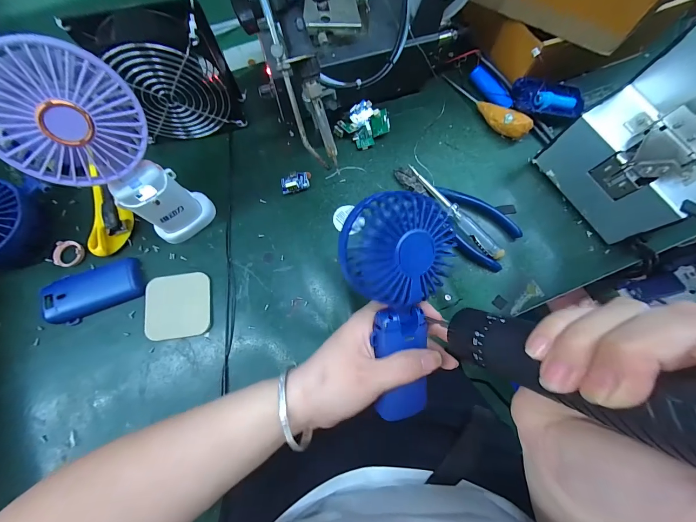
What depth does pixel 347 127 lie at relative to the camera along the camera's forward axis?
352 millimetres

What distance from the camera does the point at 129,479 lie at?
20.9 cm

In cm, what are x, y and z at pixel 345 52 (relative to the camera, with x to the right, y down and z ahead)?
(-0.3, -21.3, 30.9)

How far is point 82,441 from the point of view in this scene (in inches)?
11.05

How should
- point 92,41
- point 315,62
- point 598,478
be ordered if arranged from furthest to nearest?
point 92,41, point 315,62, point 598,478

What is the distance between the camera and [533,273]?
32.6 centimetres

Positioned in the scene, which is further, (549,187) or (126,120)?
(549,187)

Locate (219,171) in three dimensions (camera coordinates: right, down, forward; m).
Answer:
(-0.153, -0.106, 0.359)

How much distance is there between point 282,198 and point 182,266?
13.0cm

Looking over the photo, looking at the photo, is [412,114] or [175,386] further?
[412,114]

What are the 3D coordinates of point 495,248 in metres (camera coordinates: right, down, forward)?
(0.155, -0.013, 0.318)

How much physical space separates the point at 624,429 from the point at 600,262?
0.27m

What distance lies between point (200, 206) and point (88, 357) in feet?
0.61

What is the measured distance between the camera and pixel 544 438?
0.16 metres

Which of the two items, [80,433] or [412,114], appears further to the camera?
[412,114]

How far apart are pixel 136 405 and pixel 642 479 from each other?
0.37m

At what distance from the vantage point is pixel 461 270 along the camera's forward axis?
0.32m

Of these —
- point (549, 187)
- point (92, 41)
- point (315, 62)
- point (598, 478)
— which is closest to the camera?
point (598, 478)

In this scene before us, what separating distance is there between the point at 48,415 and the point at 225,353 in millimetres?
171

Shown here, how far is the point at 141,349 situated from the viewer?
0.30 metres

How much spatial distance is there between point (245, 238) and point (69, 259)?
0.19 metres

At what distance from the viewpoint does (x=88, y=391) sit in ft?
0.96

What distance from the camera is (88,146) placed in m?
0.21
